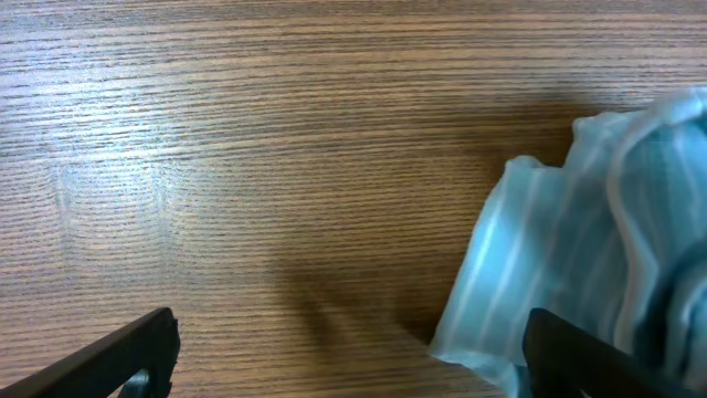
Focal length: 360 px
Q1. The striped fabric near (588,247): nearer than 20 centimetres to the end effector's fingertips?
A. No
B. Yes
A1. B

